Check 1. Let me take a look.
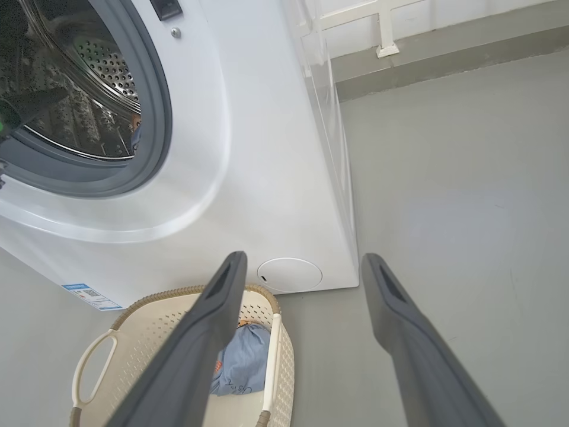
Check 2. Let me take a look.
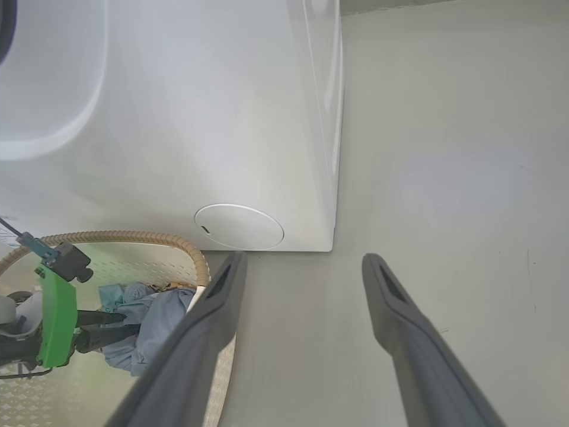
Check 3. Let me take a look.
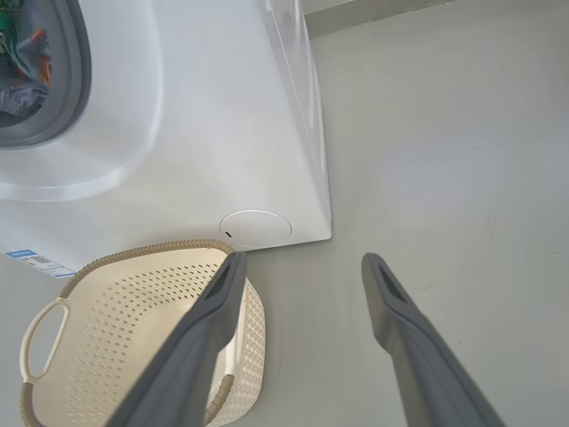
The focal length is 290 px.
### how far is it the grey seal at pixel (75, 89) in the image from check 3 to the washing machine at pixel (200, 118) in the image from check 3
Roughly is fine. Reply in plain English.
About 117 millimetres apart.

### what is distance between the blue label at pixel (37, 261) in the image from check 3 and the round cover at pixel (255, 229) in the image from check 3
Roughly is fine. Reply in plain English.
Straight line: 414 millimetres.

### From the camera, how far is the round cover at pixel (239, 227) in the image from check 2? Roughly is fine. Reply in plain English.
I'd estimate 332 millimetres.

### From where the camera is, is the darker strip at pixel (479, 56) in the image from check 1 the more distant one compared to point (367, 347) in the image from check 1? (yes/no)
yes

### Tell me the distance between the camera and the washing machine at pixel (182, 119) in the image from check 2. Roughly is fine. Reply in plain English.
It's 215 millimetres away.

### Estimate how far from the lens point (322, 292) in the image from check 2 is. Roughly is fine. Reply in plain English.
Roughly 348 millimetres.

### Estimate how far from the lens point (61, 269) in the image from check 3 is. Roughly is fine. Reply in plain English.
The camera is 547 millimetres from point (61, 269) in the image from check 3.

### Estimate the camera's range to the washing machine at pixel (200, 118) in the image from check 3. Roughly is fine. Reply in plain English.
Somewhere near 272 millimetres.

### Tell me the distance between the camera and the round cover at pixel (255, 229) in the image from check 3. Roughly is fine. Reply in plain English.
It's about 422 millimetres away.

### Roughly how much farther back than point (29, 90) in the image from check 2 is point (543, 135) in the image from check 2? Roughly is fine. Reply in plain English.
174 millimetres, approximately.

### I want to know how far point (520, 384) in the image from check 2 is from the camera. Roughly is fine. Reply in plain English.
It's about 251 millimetres away.

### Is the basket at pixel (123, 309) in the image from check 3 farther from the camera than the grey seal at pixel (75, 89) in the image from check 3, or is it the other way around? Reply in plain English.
The more distant is the basket.

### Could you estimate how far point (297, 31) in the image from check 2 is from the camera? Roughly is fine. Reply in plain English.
It's 163 millimetres away.

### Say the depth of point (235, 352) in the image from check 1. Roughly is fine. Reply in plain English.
The depth is 411 millimetres.

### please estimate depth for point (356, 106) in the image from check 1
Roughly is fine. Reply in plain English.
The depth is 932 millimetres.

